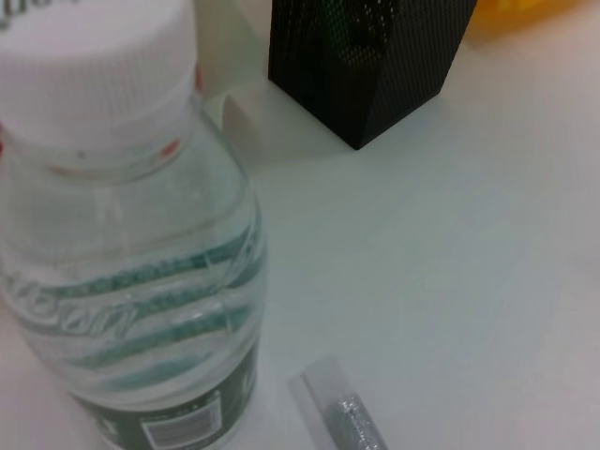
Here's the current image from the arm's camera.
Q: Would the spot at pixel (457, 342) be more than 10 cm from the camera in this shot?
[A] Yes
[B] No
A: [A] Yes
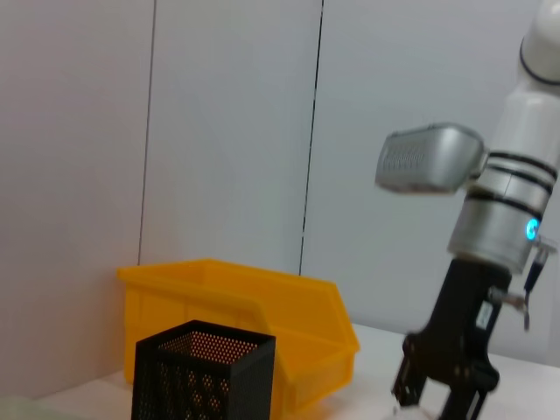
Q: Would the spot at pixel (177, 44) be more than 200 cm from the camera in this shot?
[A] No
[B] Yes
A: [A] No
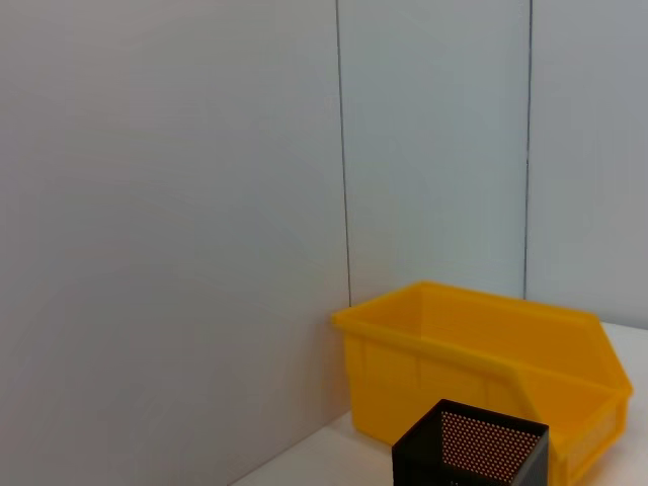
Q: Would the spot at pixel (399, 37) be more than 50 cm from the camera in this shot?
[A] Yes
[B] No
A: [A] Yes
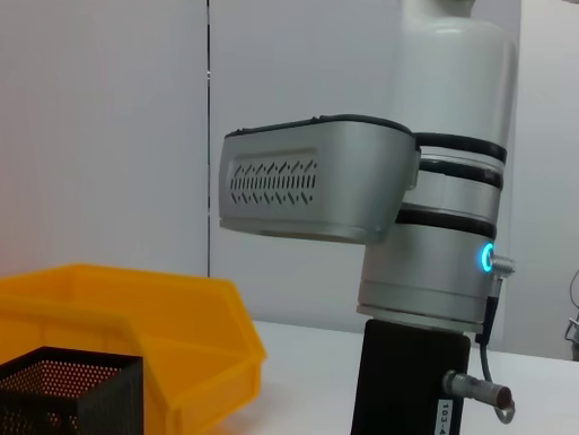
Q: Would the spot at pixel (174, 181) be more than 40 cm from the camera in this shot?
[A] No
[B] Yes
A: [B] Yes
